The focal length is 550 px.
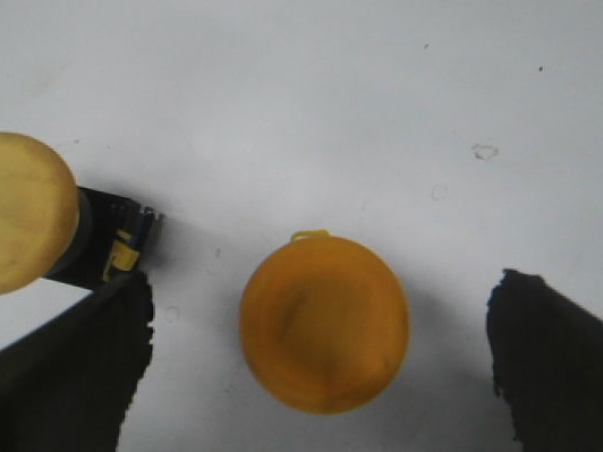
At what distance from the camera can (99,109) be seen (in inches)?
8.37

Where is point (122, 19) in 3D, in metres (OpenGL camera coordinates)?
(-0.070, 0.081, -0.218)

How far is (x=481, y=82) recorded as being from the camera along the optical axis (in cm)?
20.9

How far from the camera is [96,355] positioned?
0.10 metres

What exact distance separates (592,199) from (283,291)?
13.6 centimetres

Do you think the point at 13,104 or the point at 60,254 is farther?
the point at 13,104

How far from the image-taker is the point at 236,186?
20.7cm

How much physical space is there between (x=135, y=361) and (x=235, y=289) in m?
0.09

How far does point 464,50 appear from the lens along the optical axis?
8.31 inches

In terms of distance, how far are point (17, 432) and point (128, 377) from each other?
38mm

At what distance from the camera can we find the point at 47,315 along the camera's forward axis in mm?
203

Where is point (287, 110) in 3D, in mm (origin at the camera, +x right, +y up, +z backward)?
(-5, 44, -210)

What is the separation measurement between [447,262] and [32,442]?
150 mm

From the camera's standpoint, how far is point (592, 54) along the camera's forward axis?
0.685 ft

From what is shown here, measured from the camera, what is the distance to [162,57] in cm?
21.5

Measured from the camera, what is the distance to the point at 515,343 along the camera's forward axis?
0.368 feet

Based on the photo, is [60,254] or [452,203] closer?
[60,254]

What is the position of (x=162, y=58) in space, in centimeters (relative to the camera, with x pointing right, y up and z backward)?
(-5.4, 6.5, -21.5)

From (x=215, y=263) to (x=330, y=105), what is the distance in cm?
7.3

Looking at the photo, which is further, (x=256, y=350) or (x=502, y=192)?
(x=502, y=192)

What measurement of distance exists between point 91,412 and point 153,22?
0.17m
